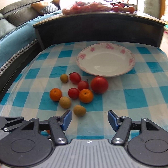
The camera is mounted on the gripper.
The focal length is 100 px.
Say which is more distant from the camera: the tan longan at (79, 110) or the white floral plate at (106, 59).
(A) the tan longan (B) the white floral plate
B
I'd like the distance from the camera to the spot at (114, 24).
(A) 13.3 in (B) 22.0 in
A
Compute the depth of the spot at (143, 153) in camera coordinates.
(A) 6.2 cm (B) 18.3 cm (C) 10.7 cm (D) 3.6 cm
D
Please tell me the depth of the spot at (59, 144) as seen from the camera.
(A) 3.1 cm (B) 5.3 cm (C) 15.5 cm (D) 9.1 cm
B
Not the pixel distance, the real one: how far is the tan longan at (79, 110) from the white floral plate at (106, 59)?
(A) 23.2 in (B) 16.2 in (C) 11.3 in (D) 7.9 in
D
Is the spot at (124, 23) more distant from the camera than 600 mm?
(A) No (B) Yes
A
